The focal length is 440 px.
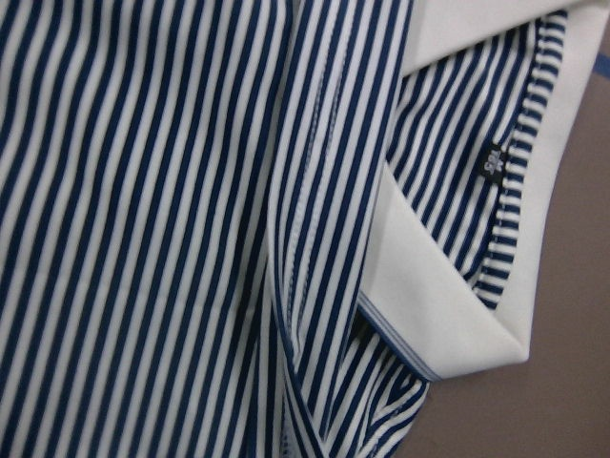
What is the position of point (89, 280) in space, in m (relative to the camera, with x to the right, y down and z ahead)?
(-0.070, 0.017, 0.142)

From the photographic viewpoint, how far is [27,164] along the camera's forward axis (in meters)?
0.14

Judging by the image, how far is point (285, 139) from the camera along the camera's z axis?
152 millimetres

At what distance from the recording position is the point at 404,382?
172mm

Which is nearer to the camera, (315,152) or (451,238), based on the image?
(315,152)

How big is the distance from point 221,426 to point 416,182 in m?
0.12

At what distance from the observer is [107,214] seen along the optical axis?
143 mm

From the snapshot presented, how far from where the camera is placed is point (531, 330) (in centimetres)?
19.3

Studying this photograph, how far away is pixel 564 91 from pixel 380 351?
13.3cm

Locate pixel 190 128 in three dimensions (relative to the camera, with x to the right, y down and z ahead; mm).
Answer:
(-40, -34, 152)

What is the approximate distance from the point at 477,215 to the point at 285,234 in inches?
3.20

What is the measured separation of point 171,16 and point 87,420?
5.29 inches

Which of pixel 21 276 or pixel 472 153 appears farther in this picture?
pixel 472 153

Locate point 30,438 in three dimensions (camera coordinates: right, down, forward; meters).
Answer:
(-0.087, 0.066, 0.137)

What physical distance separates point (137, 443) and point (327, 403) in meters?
0.07

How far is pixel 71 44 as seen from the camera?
139mm

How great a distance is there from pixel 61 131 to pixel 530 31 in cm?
18.2

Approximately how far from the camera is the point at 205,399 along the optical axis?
0.15m

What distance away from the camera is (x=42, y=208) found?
0.14m

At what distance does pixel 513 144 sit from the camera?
18.0cm

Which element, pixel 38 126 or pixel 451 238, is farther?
pixel 451 238
